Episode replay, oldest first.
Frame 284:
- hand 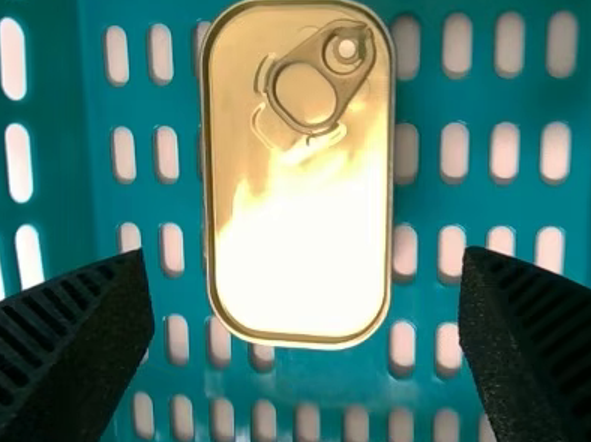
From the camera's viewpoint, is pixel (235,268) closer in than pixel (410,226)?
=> yes
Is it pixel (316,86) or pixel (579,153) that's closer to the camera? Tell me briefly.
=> Pixel (316,86), it seems.
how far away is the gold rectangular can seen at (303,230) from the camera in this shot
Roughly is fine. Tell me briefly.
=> Estimated at 7 inches.
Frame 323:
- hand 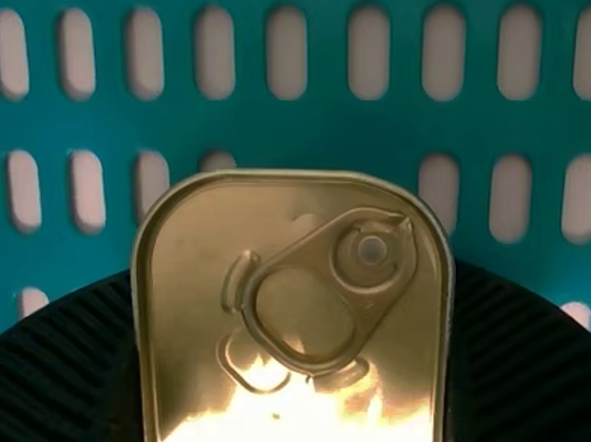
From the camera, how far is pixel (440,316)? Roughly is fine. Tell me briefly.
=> Depth: 4 inches.
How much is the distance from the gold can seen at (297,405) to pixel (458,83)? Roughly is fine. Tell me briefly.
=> Somewhere around 3 inches.
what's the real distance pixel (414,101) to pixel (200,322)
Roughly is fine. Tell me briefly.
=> About 3 inches.
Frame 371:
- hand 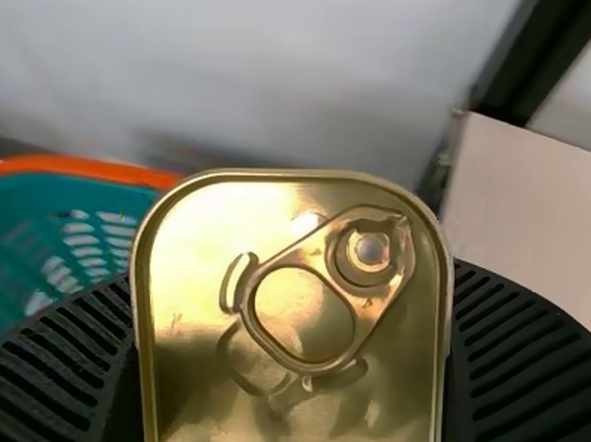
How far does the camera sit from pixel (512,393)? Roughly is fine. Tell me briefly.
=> Looks like 3 inches.
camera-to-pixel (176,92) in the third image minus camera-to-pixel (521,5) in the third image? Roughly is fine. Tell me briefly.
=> Roughly 9 inches farther from the camera.
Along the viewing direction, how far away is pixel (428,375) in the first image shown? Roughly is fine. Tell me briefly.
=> 9 inches, roughly.
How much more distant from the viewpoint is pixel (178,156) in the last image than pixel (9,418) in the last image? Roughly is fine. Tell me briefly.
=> Depth difference is 23 inches.
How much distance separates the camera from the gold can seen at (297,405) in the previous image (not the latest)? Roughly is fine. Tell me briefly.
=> I'd say 4 inches.
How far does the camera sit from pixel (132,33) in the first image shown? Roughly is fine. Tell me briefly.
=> Depth: 9 inches.
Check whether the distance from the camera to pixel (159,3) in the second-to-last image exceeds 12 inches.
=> no
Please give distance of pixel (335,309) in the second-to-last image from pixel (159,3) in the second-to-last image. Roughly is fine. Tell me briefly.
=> It comes to 4 inches.
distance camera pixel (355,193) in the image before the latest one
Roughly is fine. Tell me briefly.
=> Close to 4 inches.
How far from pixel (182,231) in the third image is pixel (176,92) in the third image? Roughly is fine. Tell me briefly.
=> Close to 19 inches.
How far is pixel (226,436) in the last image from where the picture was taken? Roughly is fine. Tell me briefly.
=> Somewhere near 4 inches.
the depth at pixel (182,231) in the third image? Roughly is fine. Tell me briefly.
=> It's about 4 inches away.
